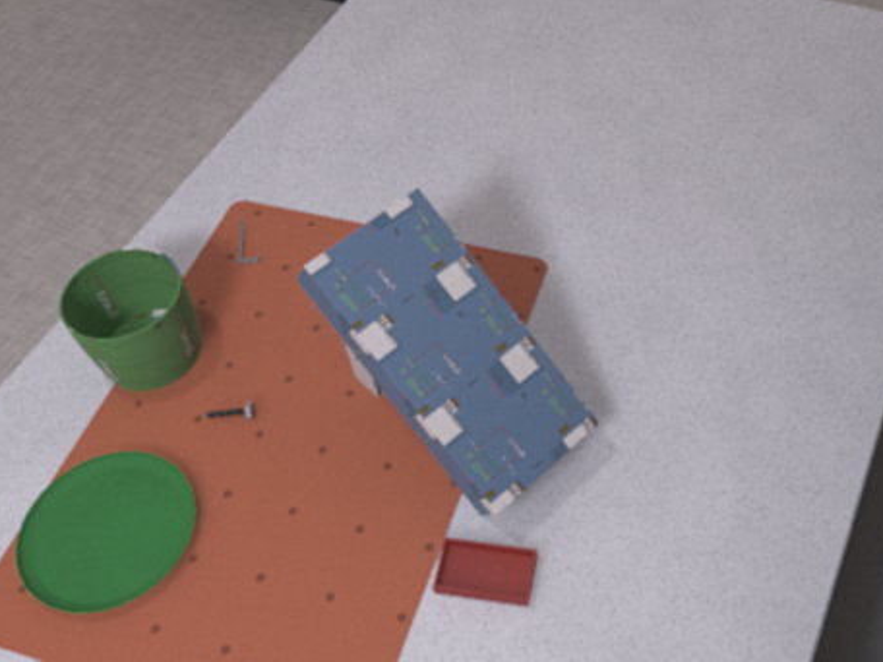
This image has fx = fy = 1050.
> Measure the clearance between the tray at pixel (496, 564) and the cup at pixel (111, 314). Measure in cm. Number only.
27.7
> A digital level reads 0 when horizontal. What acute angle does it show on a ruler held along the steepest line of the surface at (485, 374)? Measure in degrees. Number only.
34
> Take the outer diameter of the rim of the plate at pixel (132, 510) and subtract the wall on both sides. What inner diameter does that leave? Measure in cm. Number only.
13.2
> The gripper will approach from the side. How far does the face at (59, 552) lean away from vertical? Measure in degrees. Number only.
90
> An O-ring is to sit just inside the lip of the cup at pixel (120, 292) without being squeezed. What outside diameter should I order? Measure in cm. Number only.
9.3
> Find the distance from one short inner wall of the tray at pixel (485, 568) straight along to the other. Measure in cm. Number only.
6.5
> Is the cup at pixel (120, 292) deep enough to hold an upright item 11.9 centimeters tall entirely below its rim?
No
